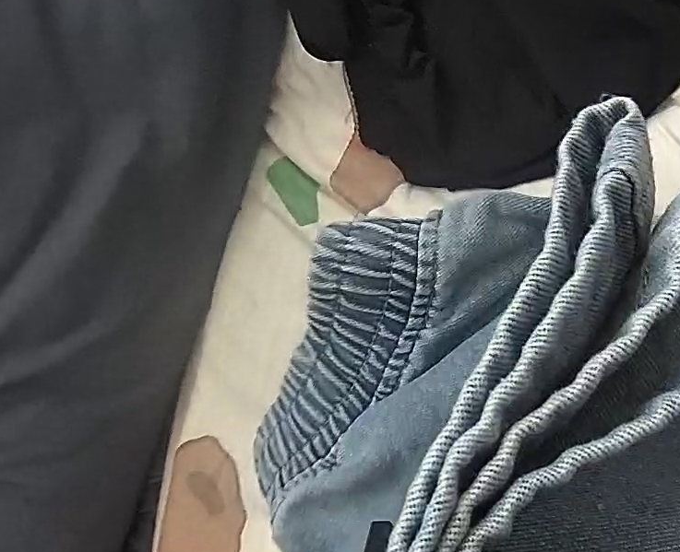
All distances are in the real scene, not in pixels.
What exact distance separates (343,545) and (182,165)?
0.234 meters

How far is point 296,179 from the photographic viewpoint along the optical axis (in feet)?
1.319

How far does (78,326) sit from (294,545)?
19.0cm

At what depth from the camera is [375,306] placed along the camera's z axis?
0.831ft

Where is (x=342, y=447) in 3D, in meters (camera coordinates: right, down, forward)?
(0.001, 0.066, 0.259)

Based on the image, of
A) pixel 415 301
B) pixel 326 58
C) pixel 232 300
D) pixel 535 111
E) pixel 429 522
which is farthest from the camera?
pixel 232 300

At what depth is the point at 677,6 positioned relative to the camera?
0.254 metres

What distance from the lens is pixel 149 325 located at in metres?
0.403

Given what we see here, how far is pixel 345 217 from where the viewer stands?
0.373 m

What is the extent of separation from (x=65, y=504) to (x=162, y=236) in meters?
0.177

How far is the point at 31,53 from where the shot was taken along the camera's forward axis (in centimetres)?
32.7

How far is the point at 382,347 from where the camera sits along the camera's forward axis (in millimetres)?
256

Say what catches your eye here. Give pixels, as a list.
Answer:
- bunched leg hems (582, 307)

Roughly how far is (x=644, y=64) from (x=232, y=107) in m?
0.229

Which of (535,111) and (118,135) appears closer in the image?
(535,111)

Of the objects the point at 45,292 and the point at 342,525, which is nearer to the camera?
the point at 342,525

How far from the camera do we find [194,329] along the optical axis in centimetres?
42.8

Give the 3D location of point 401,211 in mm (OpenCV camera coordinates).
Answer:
(31, -33, 348)
